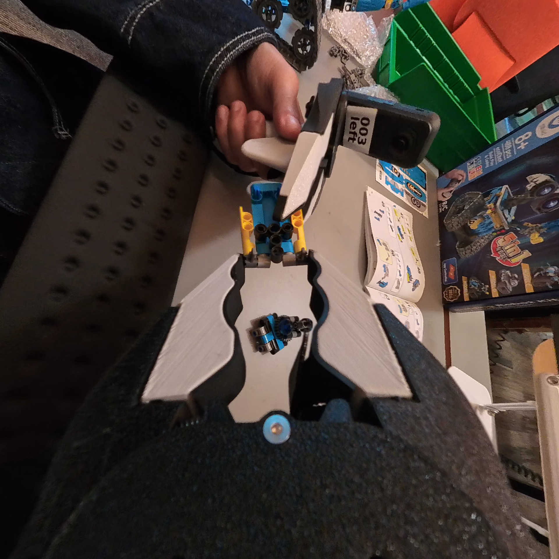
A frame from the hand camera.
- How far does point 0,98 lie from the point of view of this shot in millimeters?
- Approximately 192 millimetres.
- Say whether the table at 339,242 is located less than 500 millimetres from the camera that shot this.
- Yes.
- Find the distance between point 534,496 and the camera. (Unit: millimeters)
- Approximately 1255 millimetres.
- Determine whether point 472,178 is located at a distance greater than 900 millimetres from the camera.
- No.
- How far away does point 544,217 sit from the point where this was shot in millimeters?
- Approximately 360 millimetres.
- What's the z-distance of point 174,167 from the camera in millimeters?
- Approximately 221 millimetres.
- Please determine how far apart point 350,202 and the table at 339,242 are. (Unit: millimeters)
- Approximately 82 millimetres.
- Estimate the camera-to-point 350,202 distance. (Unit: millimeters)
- Approximately 383 millimetres.
